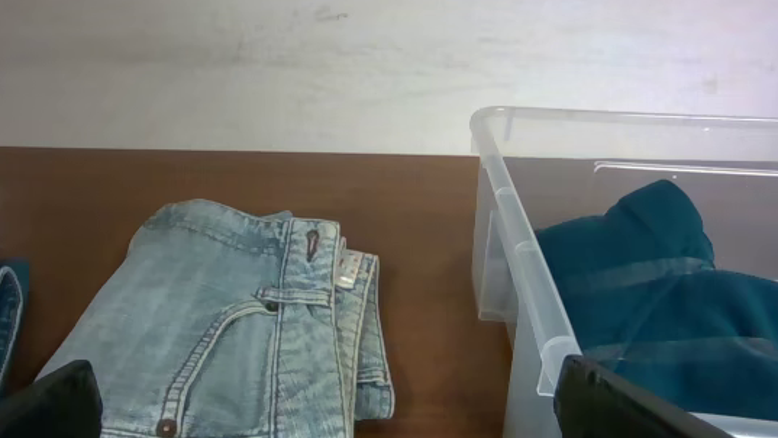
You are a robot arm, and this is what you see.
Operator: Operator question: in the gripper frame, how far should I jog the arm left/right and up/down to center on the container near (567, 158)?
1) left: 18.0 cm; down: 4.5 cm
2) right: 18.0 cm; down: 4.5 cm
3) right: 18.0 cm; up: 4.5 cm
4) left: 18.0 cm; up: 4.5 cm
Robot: 2
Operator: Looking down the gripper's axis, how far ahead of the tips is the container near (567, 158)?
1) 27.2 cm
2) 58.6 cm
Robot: 1
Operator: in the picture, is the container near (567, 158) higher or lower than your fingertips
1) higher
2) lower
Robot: 1
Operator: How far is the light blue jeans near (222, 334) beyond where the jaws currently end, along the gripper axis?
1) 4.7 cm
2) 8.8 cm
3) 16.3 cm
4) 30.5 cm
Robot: 3
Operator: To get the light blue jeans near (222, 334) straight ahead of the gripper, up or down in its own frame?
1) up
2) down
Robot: 2
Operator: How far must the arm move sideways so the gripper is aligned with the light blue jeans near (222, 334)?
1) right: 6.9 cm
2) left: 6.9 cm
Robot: 2
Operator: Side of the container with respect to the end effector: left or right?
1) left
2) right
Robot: 2
